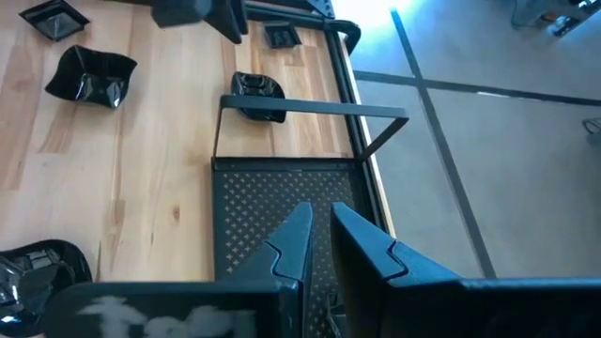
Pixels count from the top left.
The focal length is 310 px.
> Please compute the straight-line distance between the point at (x=431, y=53) and the point at (x=408, y=132). Use cm. Leave out the unit.
82
> Please compute the straight-line distance between the point at (x=369, y=26) and the point at (x=197, y=108). Use cm. Leave out the unit.
198
> Please compute the straight-line distance between the point at (x=105, y=32) and the point at (x=560, y=155). Use cm. Leave out the unit.
270
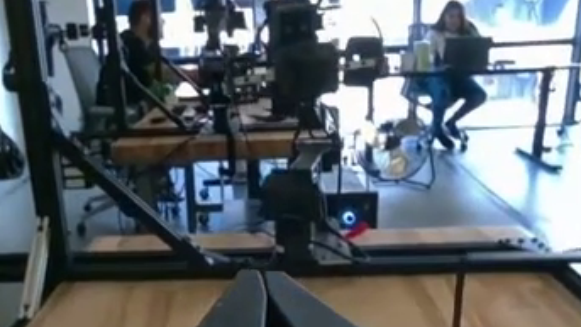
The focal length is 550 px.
> Please compute the straight-line distance between the point at (x=580, y=16) and the point at (x=407, y=295). Use cm. Leave out the unit.
449
> Please compute the straight-line distance between the point at (x=502, y=210) and the point at (x=566, y=131). Use cm. Leave out the unit.
166
> Please compute the straight-line distance between the point at (x=268, y=195) and the point at (x=437, y=216). Use cm. Leave out the unit.
271
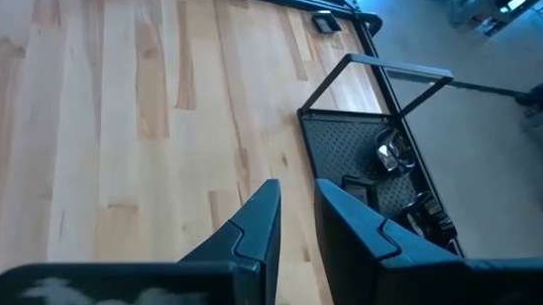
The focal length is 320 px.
> Please compute the straight-line distance between the point at (x=4, y=52) and the point at (x=210, y=225). Use cm. Leave out the unit.
35
> Please compute the straight-line distance between the point at (x=76, y=13) and the point at (x=209, y=42). Use cm. Leave out the unit.
20
> Please compute the straight-line distance between the point at (x=460, y=197) and the point at (x=2, y=178). Use cm. Leave out the unit.
218
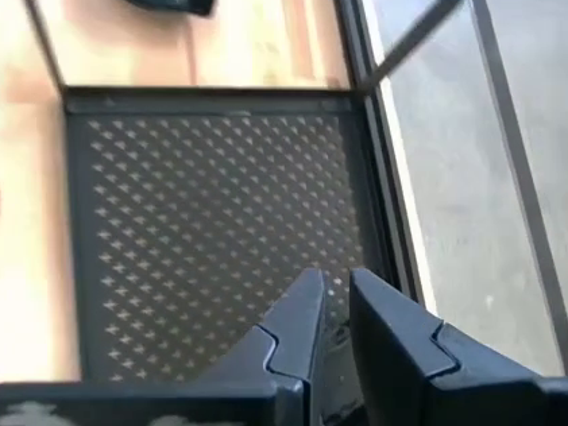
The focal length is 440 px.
> Please compute the straight-line distance between the point at (x=279, y=76) and the point at (x=427, y=227). Use cm. Leave out the unit.
109
> Please compute the straight-line distance between the point at (x=533, y=107) and the point at (x=159, y=370). Use cm. Leave out the unit.
180
> Please compute the straight-line distance between the point at (x=65, y=89) and the point at (x=53, y=289). Use cm. Leave out the unit.
14
